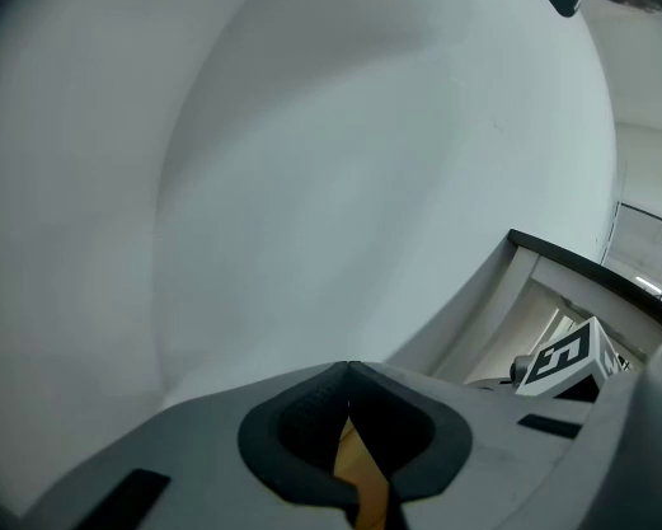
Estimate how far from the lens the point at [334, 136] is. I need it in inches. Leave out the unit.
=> 7.2
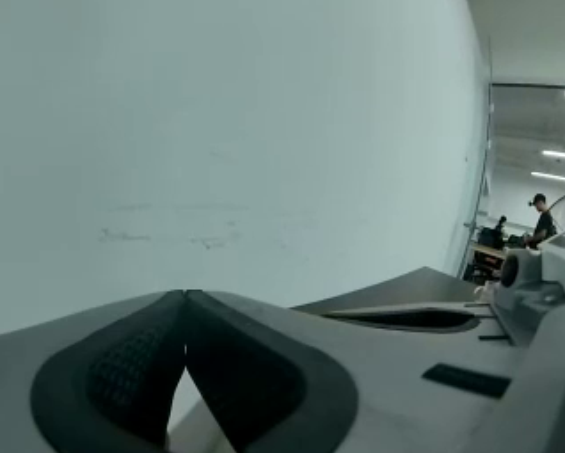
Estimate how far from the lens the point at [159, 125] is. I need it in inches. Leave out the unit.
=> 10.4
